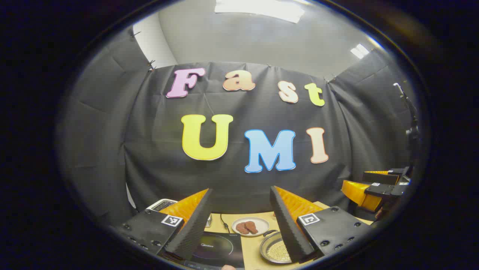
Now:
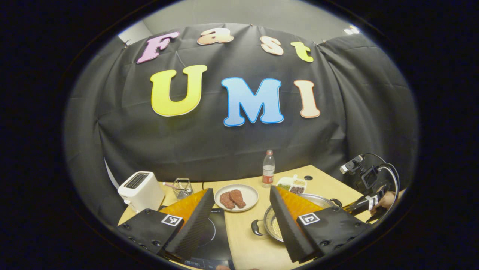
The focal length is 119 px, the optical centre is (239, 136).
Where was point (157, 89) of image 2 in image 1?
[188, 133]
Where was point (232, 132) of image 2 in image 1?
[251, 177]
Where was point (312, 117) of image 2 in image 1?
[320, 162]
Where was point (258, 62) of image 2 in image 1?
[276, 112]
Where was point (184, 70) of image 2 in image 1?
[212, 118]
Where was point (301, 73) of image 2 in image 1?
[313, 120]
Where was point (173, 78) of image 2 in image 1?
[203, 124]
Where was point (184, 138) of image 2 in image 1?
[209, 178]
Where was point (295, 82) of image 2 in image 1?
[308, 131]
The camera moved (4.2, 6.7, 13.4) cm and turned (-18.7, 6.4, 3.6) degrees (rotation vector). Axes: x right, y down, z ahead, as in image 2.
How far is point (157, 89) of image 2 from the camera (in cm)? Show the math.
Same point in image 1: (188, 133)
Lens distortion: too large to triangulate
Depth ≈ 50.6 cm
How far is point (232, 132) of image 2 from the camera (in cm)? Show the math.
Same point in image 1: (251, 177)
Lens distortion: too large to triangulate
Depth ≈ 63.9 cm
